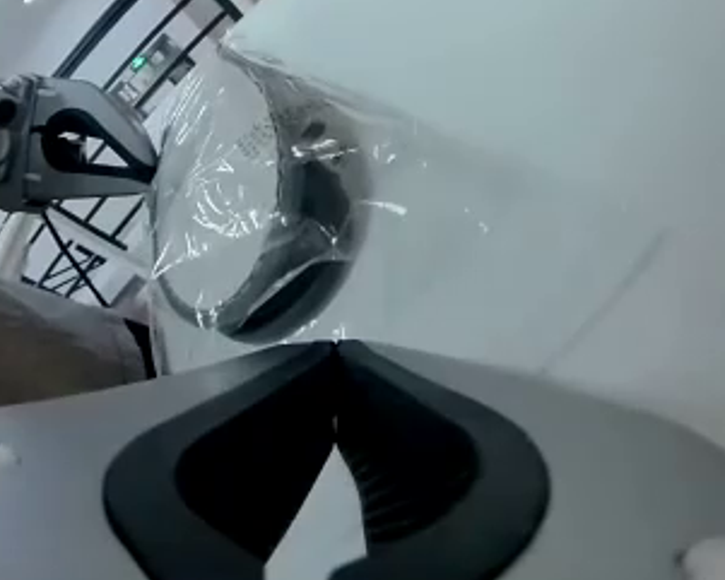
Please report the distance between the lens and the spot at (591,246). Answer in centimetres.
9.7 centimetres

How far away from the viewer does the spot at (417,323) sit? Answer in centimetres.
11.9 centimetres

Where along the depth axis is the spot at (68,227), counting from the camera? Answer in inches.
53.4 inches

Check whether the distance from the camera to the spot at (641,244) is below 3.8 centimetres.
No

